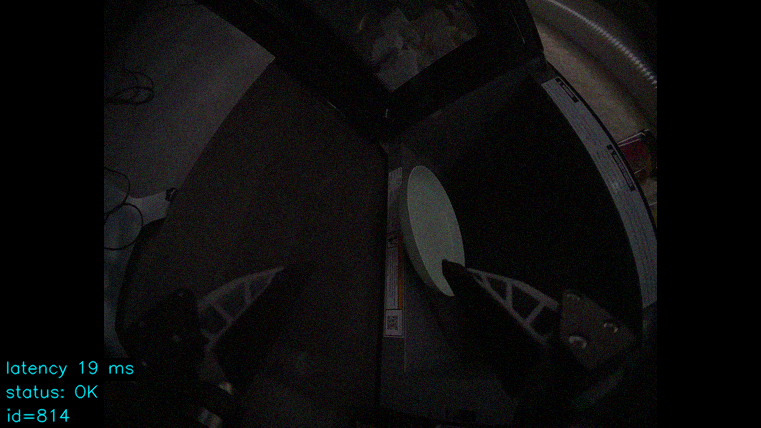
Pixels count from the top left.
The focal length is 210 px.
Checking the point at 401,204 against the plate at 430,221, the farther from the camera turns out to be the plate at 430,221.
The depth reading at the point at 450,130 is 354 mm.
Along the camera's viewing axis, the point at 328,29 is 238 mm out.
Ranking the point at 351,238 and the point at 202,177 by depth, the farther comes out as the point at 351,238.
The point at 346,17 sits 228 mm from the camera.
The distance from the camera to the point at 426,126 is 354 mm.
